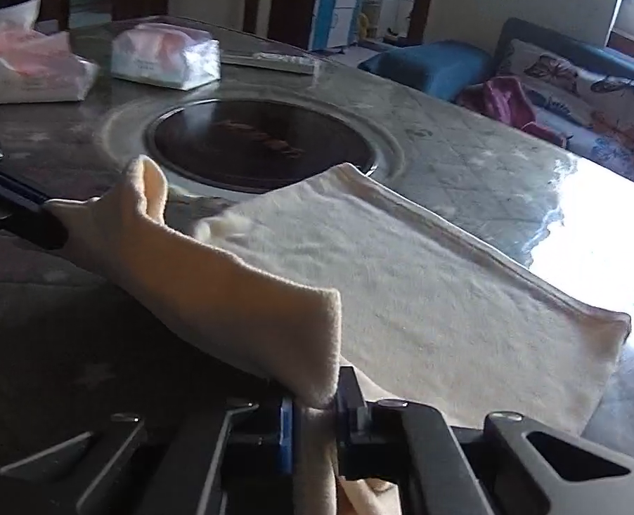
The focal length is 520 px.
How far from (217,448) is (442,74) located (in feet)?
5.23

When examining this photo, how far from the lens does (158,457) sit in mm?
82

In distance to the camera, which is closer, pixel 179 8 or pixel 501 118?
pixel 501 118

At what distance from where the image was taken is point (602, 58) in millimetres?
1685

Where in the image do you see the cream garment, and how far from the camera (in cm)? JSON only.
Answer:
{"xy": [403, 273], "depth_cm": 36.5}

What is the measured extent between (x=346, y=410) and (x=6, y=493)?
7.0cm

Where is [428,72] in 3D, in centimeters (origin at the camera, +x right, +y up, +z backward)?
(32.7, 54.2, -144.8)

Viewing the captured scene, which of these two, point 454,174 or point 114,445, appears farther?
point 454,174

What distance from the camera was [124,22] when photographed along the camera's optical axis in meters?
0.93

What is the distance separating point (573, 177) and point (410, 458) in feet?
2.04

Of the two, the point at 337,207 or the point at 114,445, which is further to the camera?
the point at 337,207

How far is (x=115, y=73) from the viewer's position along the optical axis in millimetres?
632

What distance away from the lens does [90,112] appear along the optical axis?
54.2cm

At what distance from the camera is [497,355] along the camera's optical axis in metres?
0.31

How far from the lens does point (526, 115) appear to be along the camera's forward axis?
157.9 centimetres

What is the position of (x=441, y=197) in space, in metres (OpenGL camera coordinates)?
(0.118, 0.056, -0.487)

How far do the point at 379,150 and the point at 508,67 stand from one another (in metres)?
1.54

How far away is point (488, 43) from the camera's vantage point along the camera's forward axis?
6.628ft
